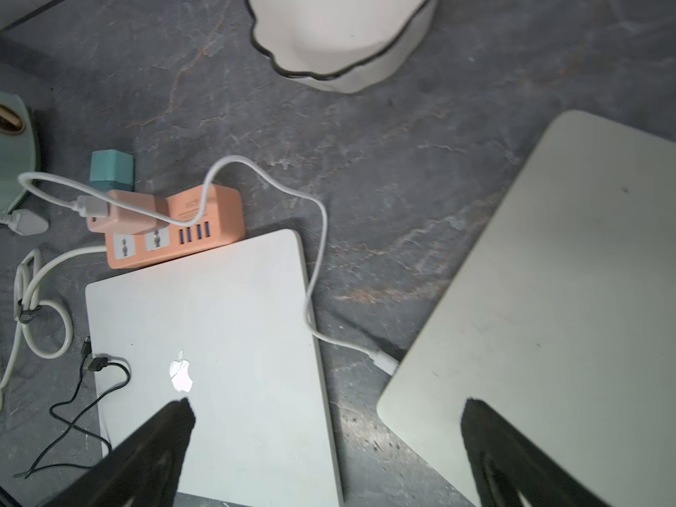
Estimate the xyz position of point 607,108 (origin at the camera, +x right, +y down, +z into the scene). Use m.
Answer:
(0.149, -0.075, 0.163)

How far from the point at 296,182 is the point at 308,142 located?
0.032 meters

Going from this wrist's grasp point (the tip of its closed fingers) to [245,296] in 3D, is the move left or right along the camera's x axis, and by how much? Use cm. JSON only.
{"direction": "left", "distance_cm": 7.7}

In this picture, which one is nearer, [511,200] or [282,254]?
[511,200]

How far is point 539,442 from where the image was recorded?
0.165 meters

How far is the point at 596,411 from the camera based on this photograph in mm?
155

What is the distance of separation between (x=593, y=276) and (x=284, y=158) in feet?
0.719

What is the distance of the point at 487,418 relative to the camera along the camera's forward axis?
0.084m

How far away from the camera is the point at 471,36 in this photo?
0.616ft

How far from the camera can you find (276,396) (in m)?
0.231

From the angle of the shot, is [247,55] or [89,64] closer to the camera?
[247,55]

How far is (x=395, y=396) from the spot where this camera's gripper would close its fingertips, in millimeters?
116

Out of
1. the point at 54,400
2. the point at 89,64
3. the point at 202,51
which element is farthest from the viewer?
the point at 54,400

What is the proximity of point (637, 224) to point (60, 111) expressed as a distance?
60.6 cm

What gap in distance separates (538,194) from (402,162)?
0.275 ft

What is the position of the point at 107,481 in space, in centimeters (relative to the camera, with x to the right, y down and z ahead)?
(-5.0, 4.6, 6.0)

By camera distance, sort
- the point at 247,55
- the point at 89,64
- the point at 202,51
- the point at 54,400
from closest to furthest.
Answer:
the point at 247,55 < the point at 202,51 < the point at 89,64 < the point at 54,400

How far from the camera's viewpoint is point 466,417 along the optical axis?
96mm

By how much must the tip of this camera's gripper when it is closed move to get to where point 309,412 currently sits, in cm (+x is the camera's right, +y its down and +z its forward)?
(-1.9, 6.4, 12.4)

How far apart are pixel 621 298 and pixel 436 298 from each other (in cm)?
9.1

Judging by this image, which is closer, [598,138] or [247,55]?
[598,138]

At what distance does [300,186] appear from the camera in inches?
9.30

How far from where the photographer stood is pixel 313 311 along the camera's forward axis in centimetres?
23.1

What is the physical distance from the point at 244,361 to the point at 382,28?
0.264m

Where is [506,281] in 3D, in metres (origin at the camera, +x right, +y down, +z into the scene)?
(0.099, 0.015, 0.171)

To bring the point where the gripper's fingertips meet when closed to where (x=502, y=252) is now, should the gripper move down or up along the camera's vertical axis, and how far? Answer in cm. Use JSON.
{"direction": "up", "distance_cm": 5.1}

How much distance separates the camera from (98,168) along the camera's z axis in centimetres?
30.0
